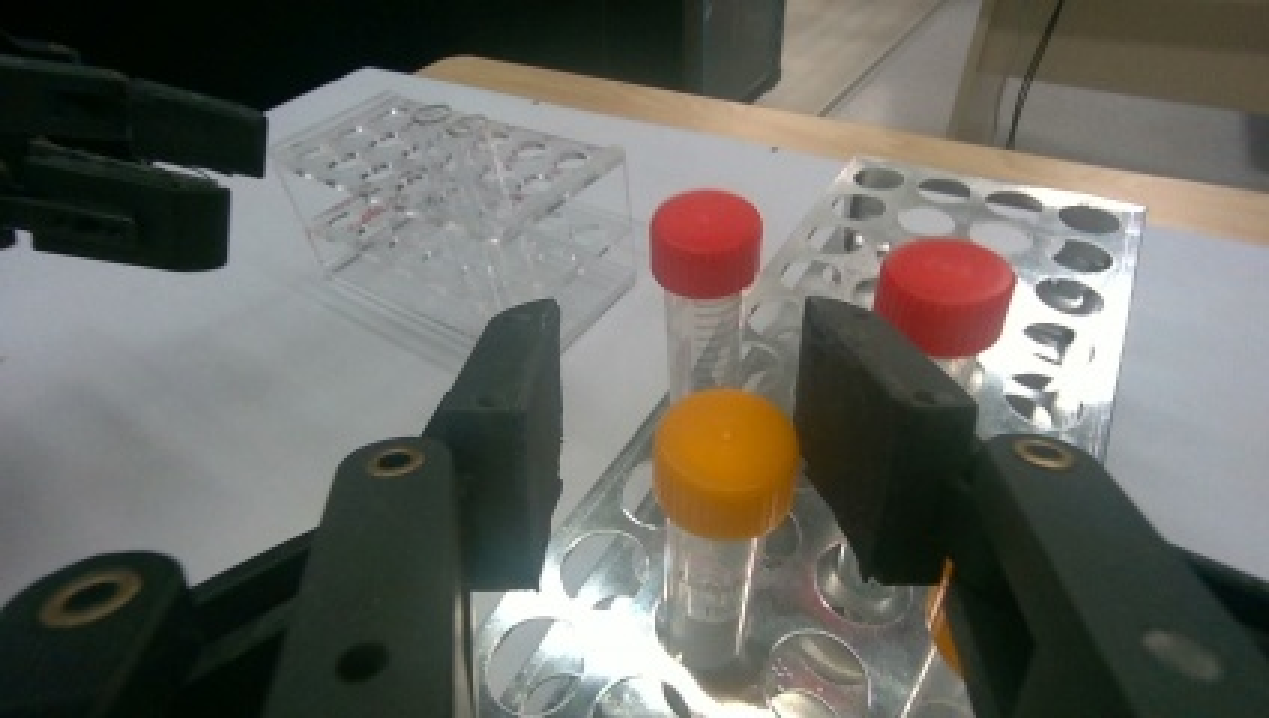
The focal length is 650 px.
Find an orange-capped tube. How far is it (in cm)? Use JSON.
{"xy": [725, 447], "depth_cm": 9.2}
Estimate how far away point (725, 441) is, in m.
0.092
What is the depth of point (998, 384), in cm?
16.7
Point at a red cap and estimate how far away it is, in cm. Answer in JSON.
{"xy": [707, 225], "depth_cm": 12.0}
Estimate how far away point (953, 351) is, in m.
0.106
